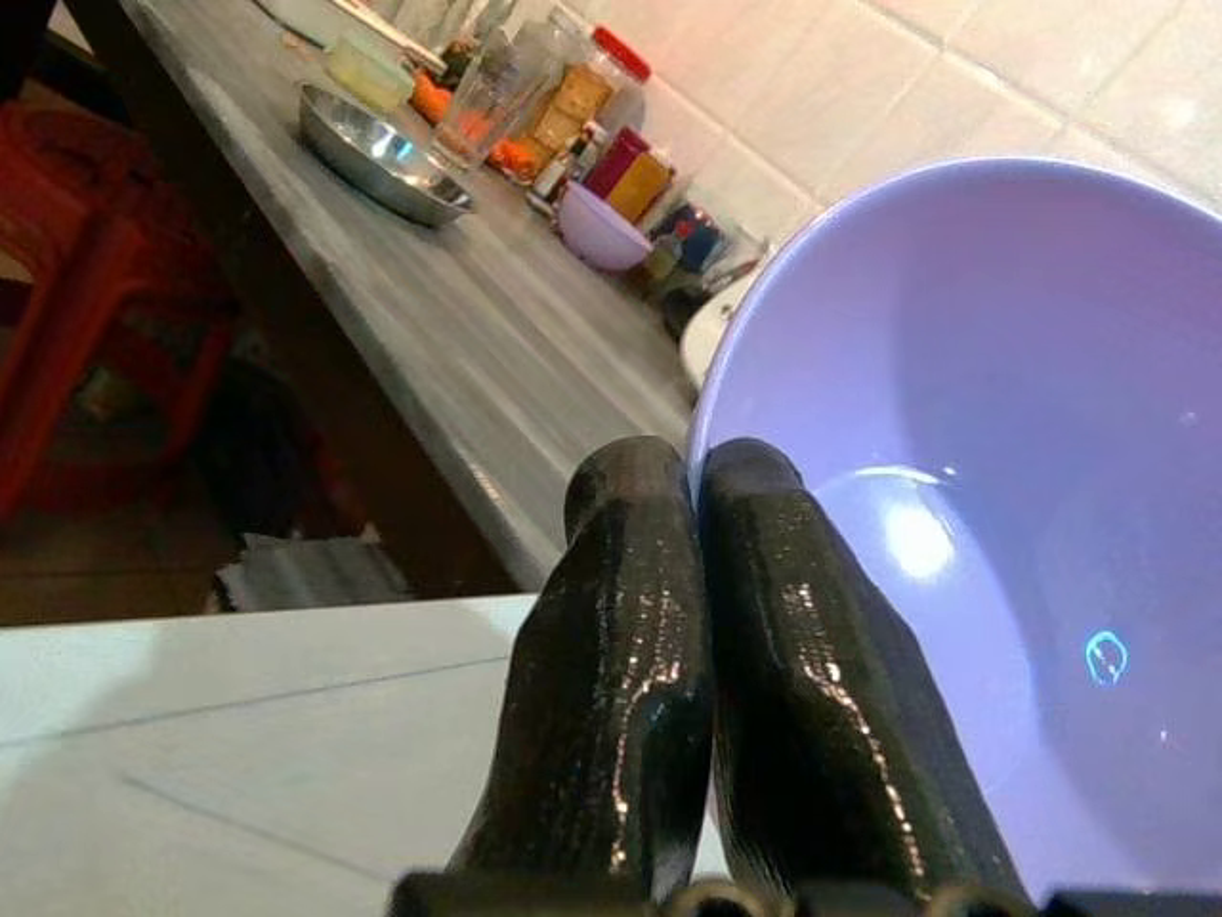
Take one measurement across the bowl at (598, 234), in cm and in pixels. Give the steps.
True size ≈ 12.1 cm
Edges: (561, 202), (633, 264)
Size in the image = √((633 − 561)² + (264 − 202)²) = 95 px
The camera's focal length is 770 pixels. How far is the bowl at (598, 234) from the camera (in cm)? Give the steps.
Depth = focal length × true size ÷ size in the image = 770 × 12.1 ÷ 95 = 98.1 cm
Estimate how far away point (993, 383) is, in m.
0.145
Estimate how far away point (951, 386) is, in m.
0.145
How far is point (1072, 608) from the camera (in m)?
0.150
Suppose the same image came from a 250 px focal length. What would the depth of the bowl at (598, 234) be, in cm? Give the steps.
Depth = focal length × true size ÷ size in the image = 250 × 12.1 ÷ 95 = 31.8 cm
